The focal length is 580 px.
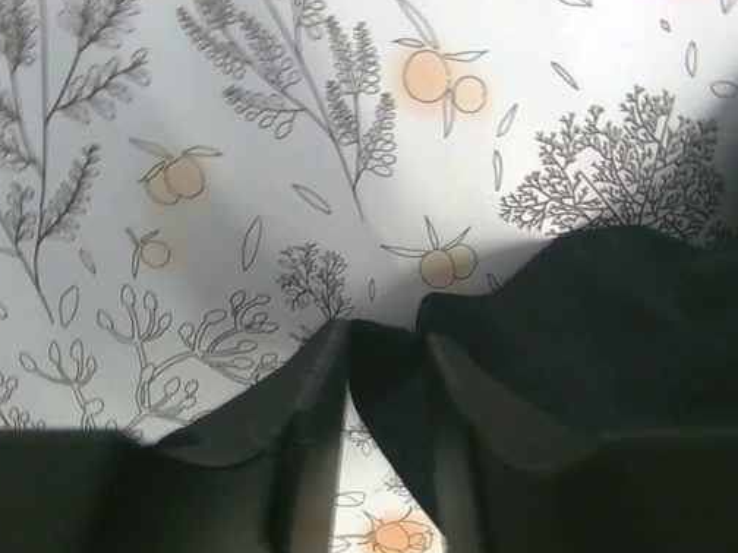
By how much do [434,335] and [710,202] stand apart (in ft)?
0.276

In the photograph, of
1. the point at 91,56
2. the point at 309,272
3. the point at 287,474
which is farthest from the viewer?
the point at 309,272

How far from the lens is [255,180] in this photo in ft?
0.442

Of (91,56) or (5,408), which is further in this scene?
(5,408)

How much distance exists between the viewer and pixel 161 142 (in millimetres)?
129

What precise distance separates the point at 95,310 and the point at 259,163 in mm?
55

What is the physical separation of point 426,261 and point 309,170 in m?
0.037

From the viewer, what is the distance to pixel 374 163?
0.136m

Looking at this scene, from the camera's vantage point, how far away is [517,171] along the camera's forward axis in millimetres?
140

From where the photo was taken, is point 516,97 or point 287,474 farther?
point 516,97

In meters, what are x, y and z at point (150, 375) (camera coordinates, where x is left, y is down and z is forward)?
(0.057, 0.026, 0.151)

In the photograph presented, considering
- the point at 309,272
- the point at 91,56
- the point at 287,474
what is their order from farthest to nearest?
the point at 309,272
the point at 91,56
the point at 287,474

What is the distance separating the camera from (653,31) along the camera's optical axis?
13.0 cm

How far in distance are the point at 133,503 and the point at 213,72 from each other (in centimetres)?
10.6

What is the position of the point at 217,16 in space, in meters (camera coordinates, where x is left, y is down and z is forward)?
(0.032, -0.055, 0.121)

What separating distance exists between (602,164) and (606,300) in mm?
35

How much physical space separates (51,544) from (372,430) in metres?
0.134

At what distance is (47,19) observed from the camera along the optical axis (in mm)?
118

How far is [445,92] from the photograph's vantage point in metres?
0.131

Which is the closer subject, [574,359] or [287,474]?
[287,474]

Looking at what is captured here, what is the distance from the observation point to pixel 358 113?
13.1 centimetres

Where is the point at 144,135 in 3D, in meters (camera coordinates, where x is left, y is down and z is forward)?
(0.050, -0.031, 0.128)

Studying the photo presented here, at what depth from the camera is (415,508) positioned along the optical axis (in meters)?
0.178
